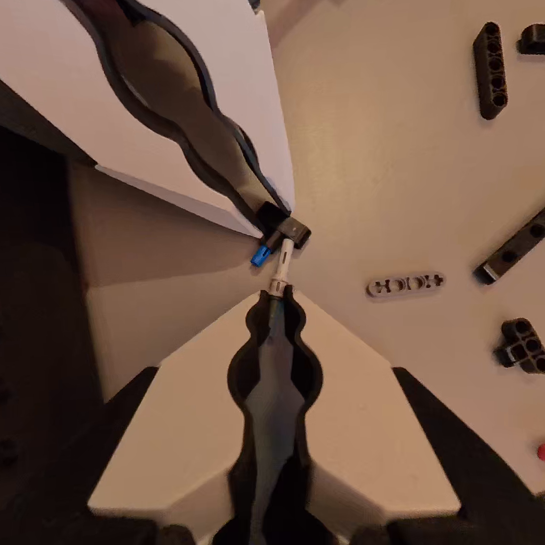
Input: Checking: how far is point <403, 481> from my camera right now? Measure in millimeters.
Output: That's 62 mm.
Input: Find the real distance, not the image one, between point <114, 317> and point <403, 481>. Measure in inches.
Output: 5.0 in
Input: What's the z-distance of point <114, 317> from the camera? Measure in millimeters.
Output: Around 154 mm.
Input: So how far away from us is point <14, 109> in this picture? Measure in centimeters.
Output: 11.0 cm, roughly.
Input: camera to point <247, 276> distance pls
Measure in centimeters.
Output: The depth is 15.9 cm.
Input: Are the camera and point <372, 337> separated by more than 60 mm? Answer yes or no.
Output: yes
